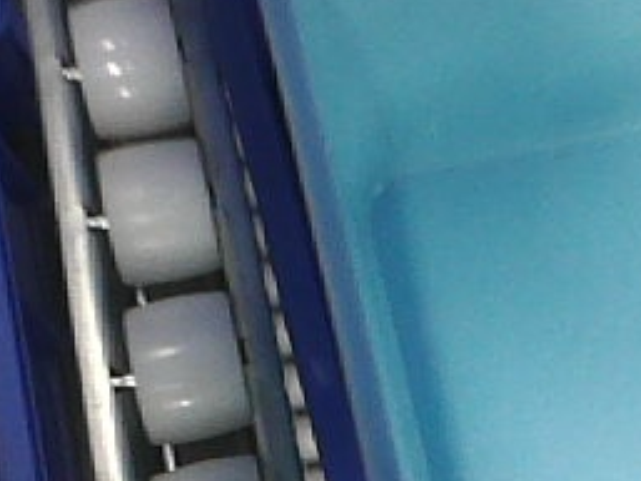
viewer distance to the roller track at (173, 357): 0.269 m
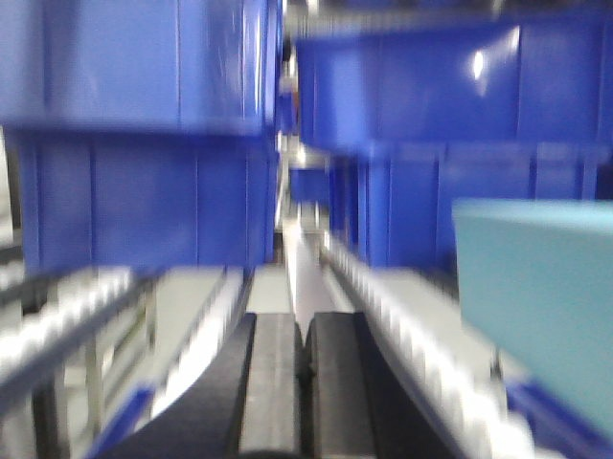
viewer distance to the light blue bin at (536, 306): 0.291 m
